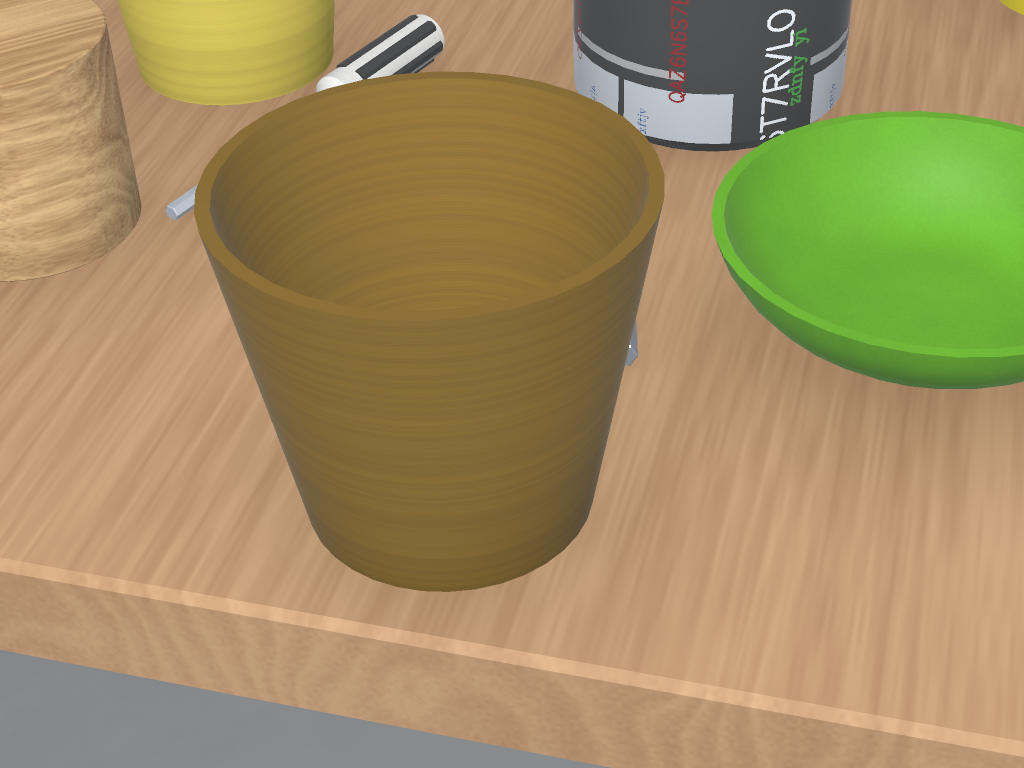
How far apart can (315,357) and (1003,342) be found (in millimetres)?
184

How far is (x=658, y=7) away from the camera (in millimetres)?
461

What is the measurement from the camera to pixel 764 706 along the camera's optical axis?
0.33 m

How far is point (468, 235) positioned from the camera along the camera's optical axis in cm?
37.9

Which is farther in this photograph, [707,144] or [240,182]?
[707,144]

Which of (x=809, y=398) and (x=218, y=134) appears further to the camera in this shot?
(x=218, y=134)

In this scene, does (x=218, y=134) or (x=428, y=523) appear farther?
(x=218, y=134)

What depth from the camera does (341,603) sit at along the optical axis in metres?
0.35

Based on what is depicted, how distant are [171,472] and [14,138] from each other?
10.1cm

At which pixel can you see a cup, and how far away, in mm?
(443, 394), 308 mm

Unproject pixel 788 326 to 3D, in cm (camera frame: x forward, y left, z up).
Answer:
(38.5, -6.2, 1.3)

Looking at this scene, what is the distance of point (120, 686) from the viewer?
130.1 centimetres

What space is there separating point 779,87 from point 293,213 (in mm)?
172

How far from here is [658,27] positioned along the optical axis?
0.46m

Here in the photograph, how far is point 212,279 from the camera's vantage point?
446mm

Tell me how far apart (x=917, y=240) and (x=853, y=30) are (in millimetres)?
129

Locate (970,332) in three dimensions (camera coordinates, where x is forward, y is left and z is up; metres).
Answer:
(0.412, -0.111, 0.012)

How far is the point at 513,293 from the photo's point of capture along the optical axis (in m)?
0.38
